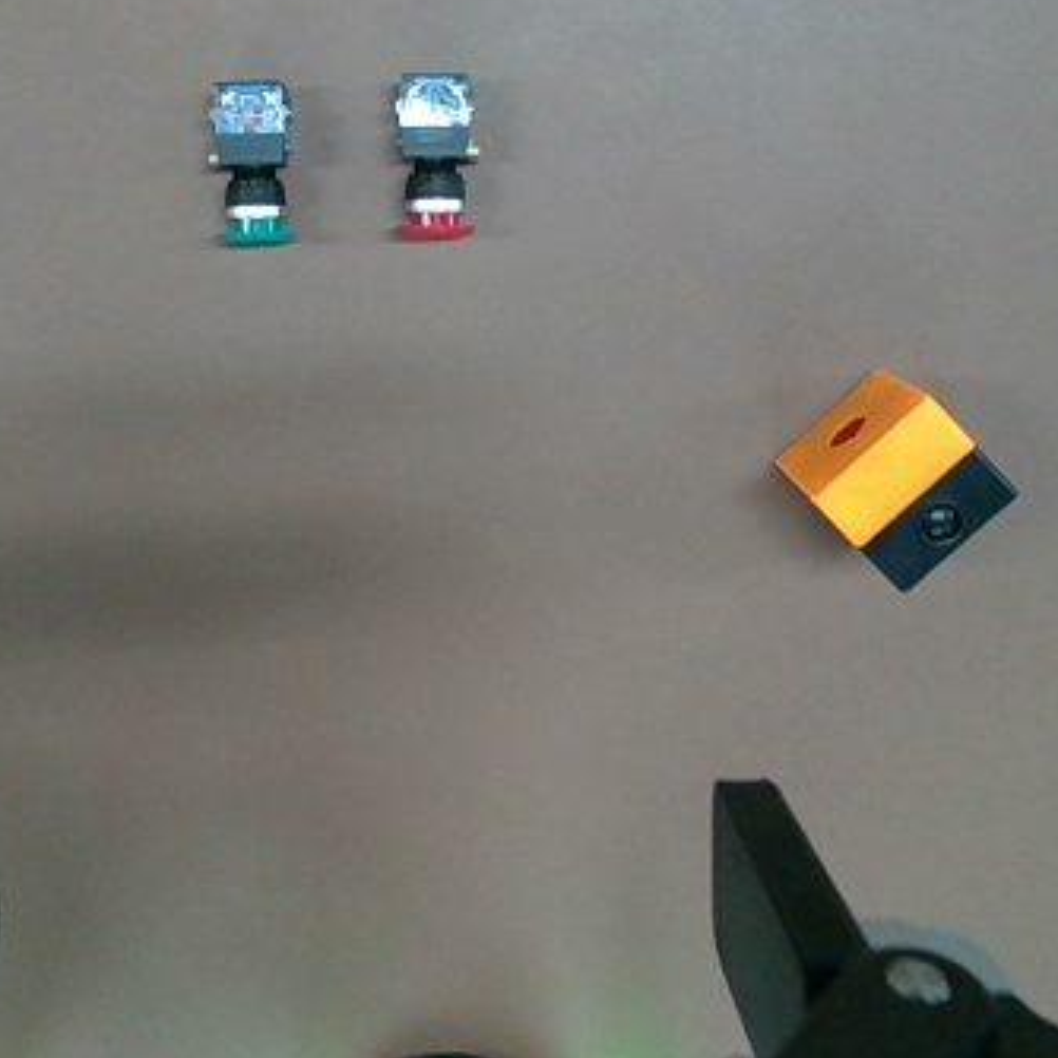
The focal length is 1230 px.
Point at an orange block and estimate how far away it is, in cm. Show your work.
Position in the image: (888, 441)
Endpoints: (819, 507), (932, 400)
Span in the image = √((932 - 819)² + (507 - 400)²) = 156 px
Actual span ≈ 7.0 cm
Depth = focal length · actual span / span in the image = 1230 · 7.0 / 156 = 55.2 cm
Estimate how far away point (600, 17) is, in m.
0.604
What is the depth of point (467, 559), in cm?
65.5
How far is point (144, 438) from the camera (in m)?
0.649
